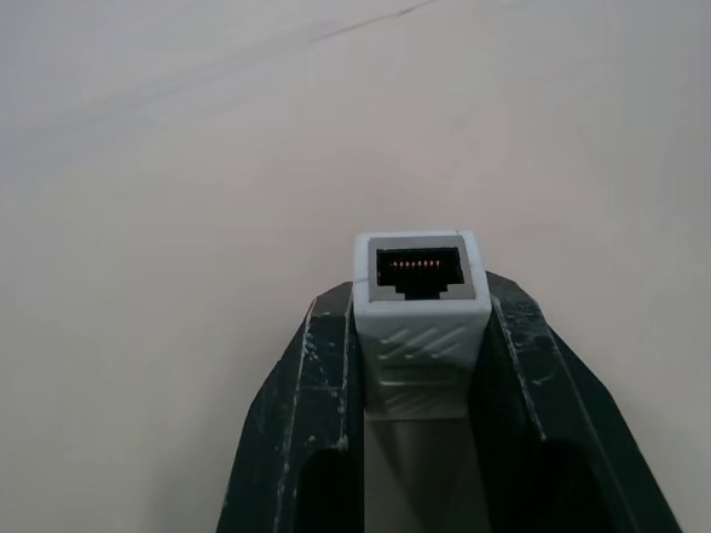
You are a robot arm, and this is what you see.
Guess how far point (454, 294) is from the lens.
approx. 72 millimetres
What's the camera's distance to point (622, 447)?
approx. 57 millimetres
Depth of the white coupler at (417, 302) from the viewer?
approx. 72 millimetres
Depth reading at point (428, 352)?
approx. 76 millimetres
